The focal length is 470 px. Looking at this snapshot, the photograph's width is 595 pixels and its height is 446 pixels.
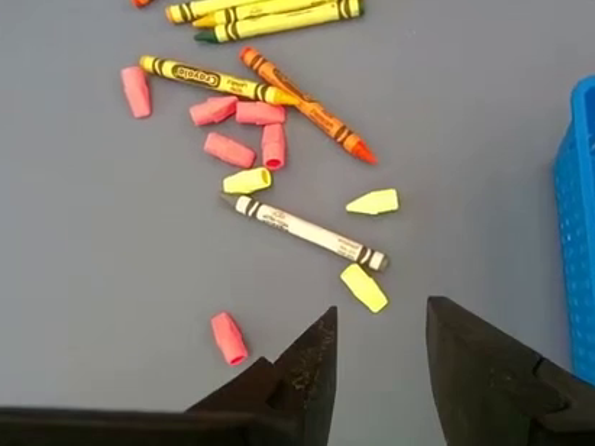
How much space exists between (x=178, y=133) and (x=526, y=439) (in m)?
0.230

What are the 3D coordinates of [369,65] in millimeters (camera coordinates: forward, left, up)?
(245, -38, 82)

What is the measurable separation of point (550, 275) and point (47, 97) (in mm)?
282

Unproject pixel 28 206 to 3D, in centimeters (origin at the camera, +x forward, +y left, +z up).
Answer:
(26.2, 14.5, 0.9)

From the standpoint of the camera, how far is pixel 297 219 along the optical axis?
0.231 m

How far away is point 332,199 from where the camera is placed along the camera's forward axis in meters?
0.235

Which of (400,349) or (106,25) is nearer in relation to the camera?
(400,349)

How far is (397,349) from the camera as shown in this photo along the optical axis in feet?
0.715

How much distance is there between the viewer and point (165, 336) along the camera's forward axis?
0.778 feet

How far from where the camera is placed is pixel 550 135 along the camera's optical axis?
0.224 meters

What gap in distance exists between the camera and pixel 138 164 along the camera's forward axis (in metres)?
0.256

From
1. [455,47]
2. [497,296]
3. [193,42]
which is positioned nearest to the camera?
[497,296]

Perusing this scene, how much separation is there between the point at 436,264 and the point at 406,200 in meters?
0.035

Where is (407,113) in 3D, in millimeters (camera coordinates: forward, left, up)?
(237, -56, 55)

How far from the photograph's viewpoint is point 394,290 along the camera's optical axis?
0.223 metres

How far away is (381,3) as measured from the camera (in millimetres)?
250

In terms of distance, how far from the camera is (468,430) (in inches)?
2.99

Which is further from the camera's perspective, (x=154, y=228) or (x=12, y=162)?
(x=12, y=162)

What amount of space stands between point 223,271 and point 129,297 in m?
0.051

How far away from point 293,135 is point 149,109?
79 mm

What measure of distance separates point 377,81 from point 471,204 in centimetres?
8.0

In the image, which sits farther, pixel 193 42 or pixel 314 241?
pixel 193 42

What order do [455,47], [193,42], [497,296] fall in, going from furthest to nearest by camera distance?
1. [193,42]
2. [455,47]
3. [497,296]
